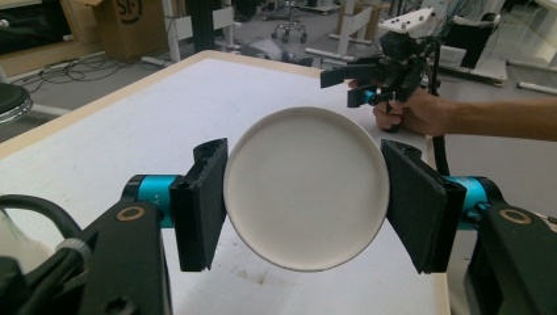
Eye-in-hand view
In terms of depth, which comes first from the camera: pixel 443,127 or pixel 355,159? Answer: pixel 355,159
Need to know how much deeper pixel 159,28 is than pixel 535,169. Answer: about 0.90 metres
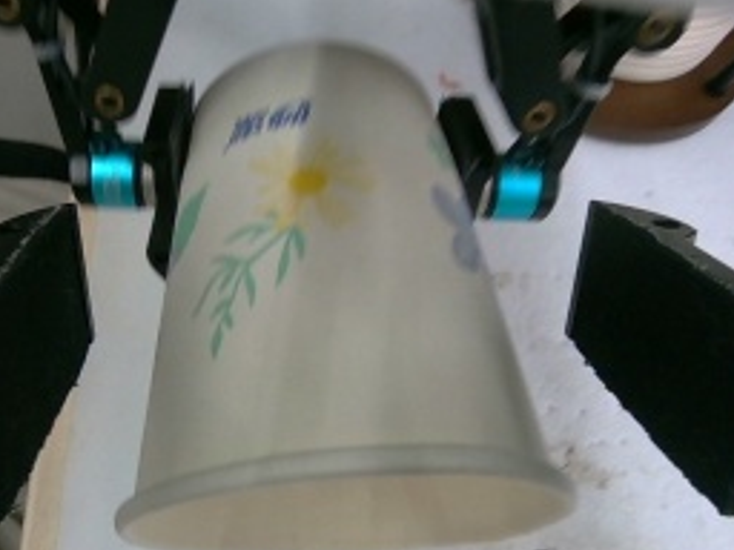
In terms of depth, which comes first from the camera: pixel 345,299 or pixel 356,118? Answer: pixel 345,299
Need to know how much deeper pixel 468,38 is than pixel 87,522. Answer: about 0.09 metres
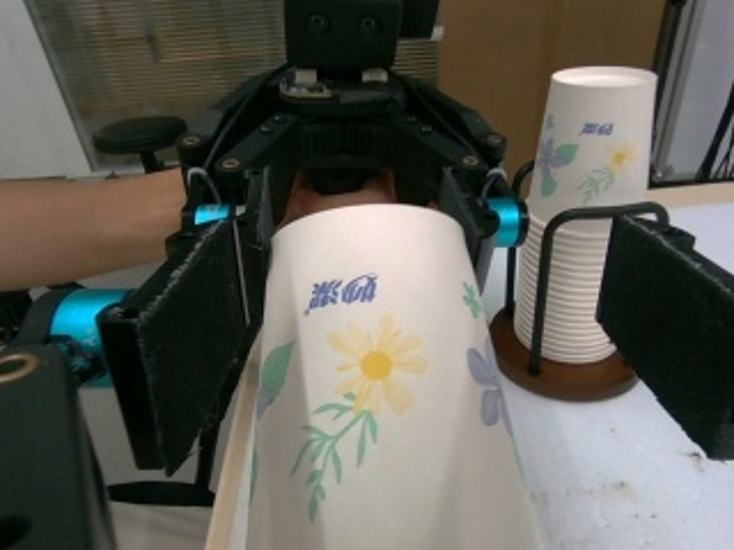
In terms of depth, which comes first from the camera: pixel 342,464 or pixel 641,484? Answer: pixel 342,464
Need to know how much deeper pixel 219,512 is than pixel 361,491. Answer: about 0.19 metres
